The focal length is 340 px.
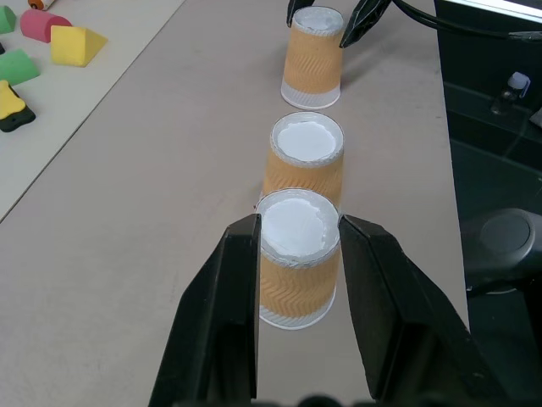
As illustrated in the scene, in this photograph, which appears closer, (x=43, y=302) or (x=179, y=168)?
(x=43, y=302)

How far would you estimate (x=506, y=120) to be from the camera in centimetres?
96.8

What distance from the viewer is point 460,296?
9.77 inches

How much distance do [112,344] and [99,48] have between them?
0.385m

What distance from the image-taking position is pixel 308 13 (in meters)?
0.330

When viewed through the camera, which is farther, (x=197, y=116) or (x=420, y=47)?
(x=420, y=47)

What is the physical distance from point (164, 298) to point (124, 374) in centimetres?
5.4

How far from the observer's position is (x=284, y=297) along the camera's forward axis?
7.84 inches

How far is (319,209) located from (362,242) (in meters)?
0.106

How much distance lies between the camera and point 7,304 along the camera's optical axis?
244 mm

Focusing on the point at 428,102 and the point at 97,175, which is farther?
the point at 428,102

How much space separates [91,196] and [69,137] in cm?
8.9

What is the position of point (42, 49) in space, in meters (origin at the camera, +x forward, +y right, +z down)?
(0.437, -0.304, -0.206)

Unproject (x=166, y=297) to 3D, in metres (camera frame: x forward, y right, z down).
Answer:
(0.246, -0.078, 0.069)

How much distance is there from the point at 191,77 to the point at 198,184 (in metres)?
0.169

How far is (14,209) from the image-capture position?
293 mm

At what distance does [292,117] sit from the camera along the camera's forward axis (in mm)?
236

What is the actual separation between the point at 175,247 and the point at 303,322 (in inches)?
4.65

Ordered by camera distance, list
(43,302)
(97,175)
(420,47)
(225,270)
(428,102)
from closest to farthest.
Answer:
1. (225,270)
2. (43,302)
3. (97,175)
4. (428,102)
5. (420,47)

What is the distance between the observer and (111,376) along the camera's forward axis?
215mm

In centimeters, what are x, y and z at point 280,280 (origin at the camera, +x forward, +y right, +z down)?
(18.7, 0.5, 4.2)

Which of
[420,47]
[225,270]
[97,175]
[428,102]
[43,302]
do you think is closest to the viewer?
[225,270]

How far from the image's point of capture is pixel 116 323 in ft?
0.772
